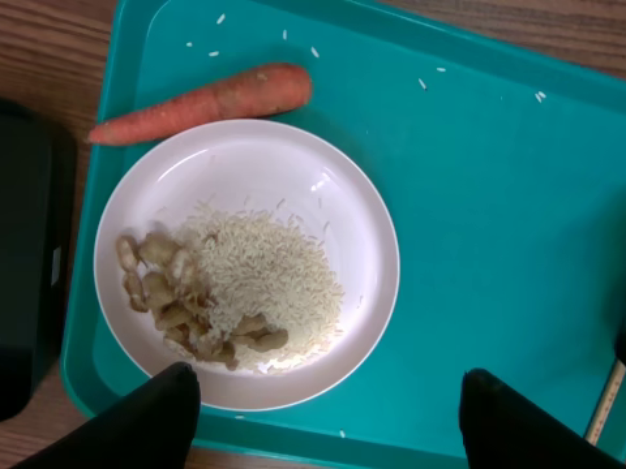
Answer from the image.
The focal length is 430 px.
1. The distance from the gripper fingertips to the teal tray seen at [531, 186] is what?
24.6 centimeters
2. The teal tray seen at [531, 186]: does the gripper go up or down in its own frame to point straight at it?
down
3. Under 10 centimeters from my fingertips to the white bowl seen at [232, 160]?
no
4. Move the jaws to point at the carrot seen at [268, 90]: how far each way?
3.5 centimeters left; 4.1 centimeters up
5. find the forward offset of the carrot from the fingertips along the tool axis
17.5 centimeters
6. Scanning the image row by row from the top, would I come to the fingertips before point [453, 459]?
yes
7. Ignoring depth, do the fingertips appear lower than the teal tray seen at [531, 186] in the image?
yes
